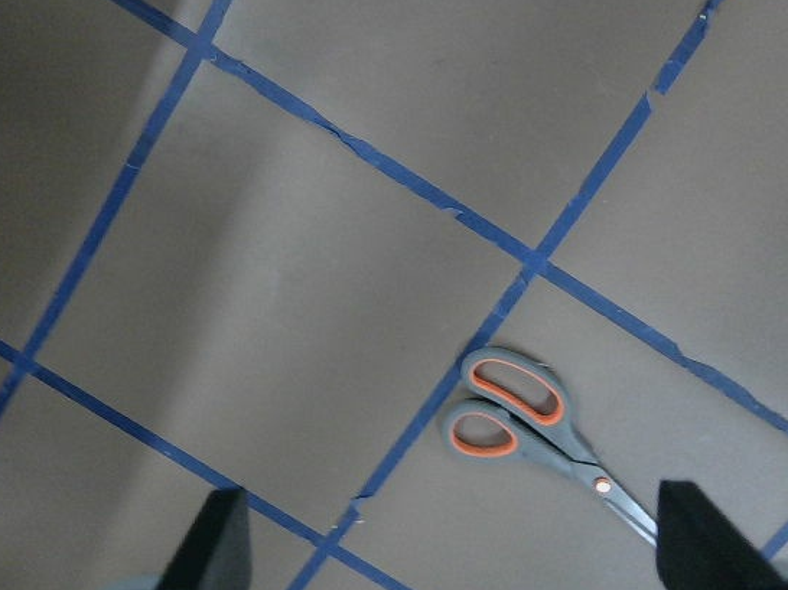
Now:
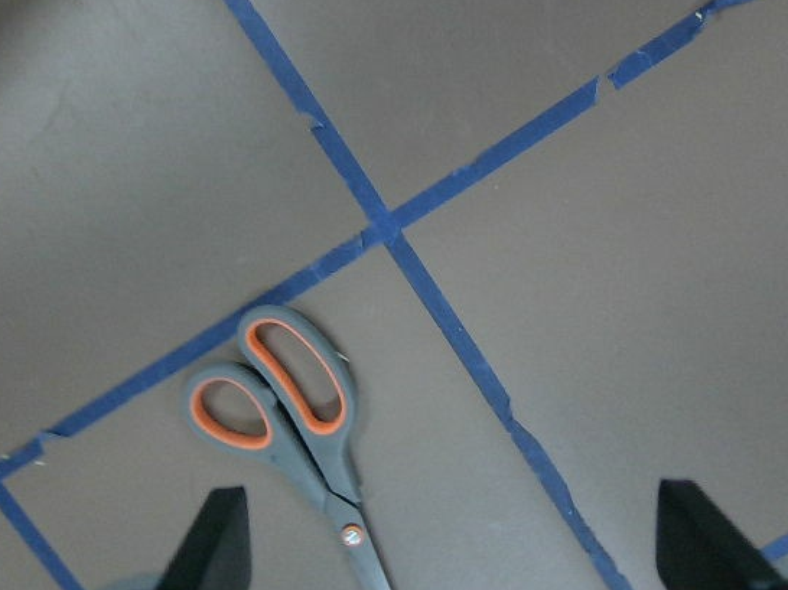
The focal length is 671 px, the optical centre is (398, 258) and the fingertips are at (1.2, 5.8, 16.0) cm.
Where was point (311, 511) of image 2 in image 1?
[564, 480]
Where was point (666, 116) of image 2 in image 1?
[707, 98]
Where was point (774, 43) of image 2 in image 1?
[767, 13]
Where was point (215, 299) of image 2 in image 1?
[436, 361]
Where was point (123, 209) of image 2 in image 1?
[349, 326]
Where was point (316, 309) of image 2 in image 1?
[510, 339]
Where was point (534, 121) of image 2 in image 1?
[612, 143]
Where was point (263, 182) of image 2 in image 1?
[436, 268]
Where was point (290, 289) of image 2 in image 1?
[486, 333]
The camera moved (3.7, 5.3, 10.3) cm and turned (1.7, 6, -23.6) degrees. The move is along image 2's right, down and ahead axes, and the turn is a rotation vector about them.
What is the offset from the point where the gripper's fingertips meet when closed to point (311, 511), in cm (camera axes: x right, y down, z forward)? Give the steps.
Match in image 1: (564, 480)
Lens distortion: small
Without the rotation = (564, 480) rotated by (-1.7, -6, 23.6) degrees = (389, 533)
Parallax in x = 389 - 311 = 78 px
Pixels from centre = 389 - 398 = -9 px
Depth = (focal length · move right - pixels from centre · move ahead) / parallax = (671 · 3.7 - (-9) · 10.3) / 78 = (2482.7 - (-92.7)) / 78 = 2575.4 / 78 = 33.0 cm
Right of the camera = (x - centre x) · depth / focal length = (311 - 398) · 33.0 / 671 = -4.3 cm
Down from the camera = (y - centre y) · depth / focal length = (511 - 258) · 33.0 / 671 = 12.4 cm
From the fingertips = (right, down, depth) - fingertips = (-4.3, 12.4, 33.0) - (1.2, 5.8, 16.0) = (-5.5, 6.6, 17.0) cm
Between the fingers? no
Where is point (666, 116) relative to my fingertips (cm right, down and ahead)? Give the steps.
Match in image 1: (707, 98)
Lens distortion: small
Without the rotation = (707, 98) rotated by (-1.7, -6, 23.6) degrees = (658, 241)
Parallax in y = 241 - 116 = 125 px
Pixels from centre = 241 - 258 = -17 px
Depth = (focal length · move down - pixels from centre · move ahead) / parallax = (671 · 5.3 - (-17) · 10.3) / 125 = (3556.3 - (-175.1)) / 125 = 3731.4 / 125 = 29.9 cm
Right of the camera = (x - centre x) · depth / focal length = (666 - 398) · 29.9 / 671 = 11.9 cm
Down from the camera = (y - centre y) · depth / focal length = (116 - 258) · 29.9 / 671 = -6.3 cm
From the fingertips = (right, down, depth) - fingertips = (11.9, -6.3, 29.9) - (1.2, 5.8, 16.0) = (10.7, -12.1, 13.9) cm
Between the fingers? no
